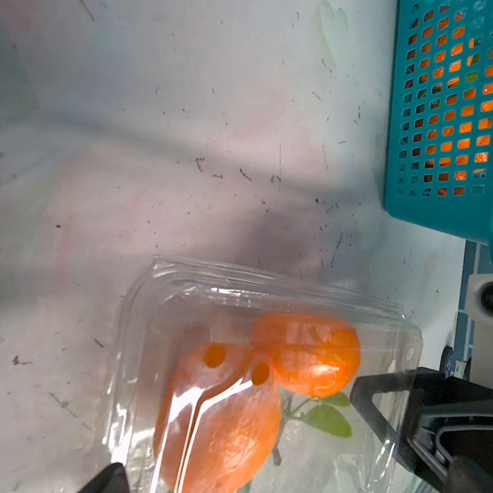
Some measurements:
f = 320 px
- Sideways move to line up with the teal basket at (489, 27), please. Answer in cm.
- Right: 13.7cm.
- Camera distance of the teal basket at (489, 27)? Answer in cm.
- Approx. 22.1cm.
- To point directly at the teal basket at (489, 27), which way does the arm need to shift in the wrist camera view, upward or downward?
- Up.
